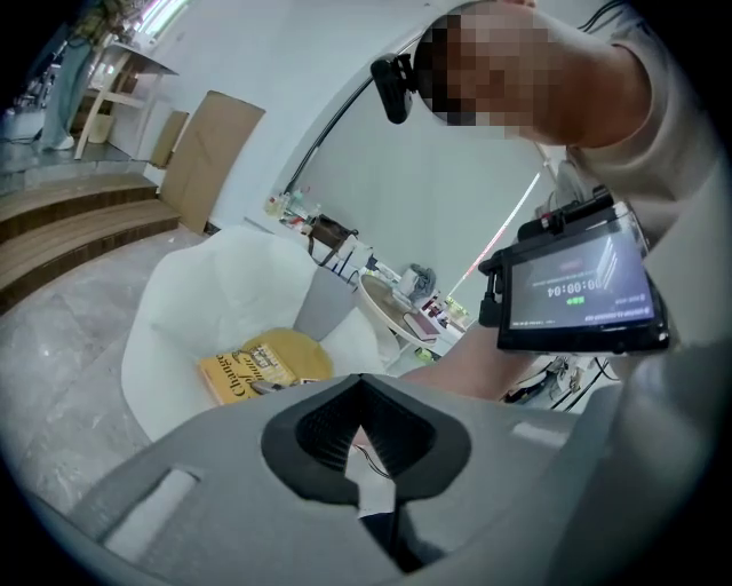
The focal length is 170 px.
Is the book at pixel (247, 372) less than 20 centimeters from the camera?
No.
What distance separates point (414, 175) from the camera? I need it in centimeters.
121.7 centimeters.
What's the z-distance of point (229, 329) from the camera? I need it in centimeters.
43.0 centimeters.
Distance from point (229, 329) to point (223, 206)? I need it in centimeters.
112.1 centimeters.
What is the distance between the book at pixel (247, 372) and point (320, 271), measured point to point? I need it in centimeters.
53.0 centimeters.
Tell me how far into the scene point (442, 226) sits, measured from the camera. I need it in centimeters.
139.6 centimeters.
